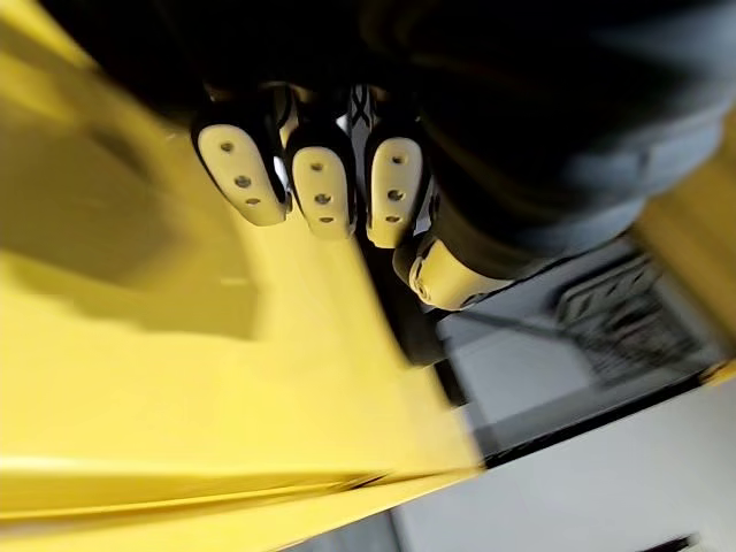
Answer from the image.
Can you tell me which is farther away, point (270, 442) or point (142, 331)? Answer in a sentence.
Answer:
Point (270, 442) lies farther out.
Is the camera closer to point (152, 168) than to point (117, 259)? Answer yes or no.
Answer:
no
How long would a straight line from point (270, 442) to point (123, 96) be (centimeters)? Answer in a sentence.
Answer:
The distance is about 11.0 centimetres.
